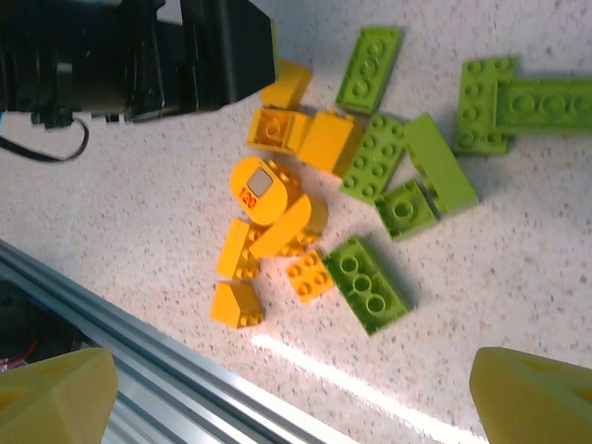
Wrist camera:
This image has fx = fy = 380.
Question: I need to point straight at the long green lego located at (375, 55). How much left/right, how much up/down? (Unit: centimetres) Answer in JSON. Use signs: + is left and up.
Answer: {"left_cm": -6.4, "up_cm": 6.1}

Question: Side offset from my fingertips to the green brick located at (373, 296)? (Unit: centimetres) Answer in JSON. Positive means left.
Answer: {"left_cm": -5.6}

Question: What forward distance along the approach axis separates the fingertips from the long green lego located at (375, 55)? (Unit: centimetres) Answer in JSON.
Answer: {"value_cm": 24.4}

Question: How far should I advance the hand so its fingertips are level with the green brick located at (373, 296)? (Unit: centimetres) Answer in JSON.
Answer: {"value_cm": 14.0}

